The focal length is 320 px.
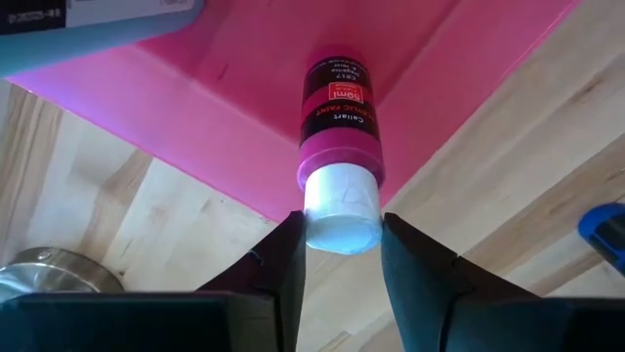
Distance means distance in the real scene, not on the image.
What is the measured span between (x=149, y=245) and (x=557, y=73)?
293 mm

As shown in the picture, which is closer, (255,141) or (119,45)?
(119,45)

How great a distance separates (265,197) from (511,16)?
0.493ft

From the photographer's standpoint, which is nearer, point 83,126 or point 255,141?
point 255,141

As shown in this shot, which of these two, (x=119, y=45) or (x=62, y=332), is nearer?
(x=62, y=332)

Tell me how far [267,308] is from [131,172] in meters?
0.198

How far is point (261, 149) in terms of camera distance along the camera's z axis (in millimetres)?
173

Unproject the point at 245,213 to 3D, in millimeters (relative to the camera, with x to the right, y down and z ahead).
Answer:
(-49, 25, 226)

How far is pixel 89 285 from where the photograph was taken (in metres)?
0.247

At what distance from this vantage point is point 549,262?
238 mm

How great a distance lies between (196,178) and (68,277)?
19.4cm

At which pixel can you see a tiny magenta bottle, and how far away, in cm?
[338, 116], 11.9 cm

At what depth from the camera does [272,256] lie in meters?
0.074

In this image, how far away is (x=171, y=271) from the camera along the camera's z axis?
26.0 centimetres

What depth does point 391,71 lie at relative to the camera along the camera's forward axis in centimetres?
17.4

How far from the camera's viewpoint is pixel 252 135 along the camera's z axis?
0.589 feet

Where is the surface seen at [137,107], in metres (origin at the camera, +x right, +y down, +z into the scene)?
(-0.078, -0.031, 0.138)

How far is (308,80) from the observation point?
0.150 m
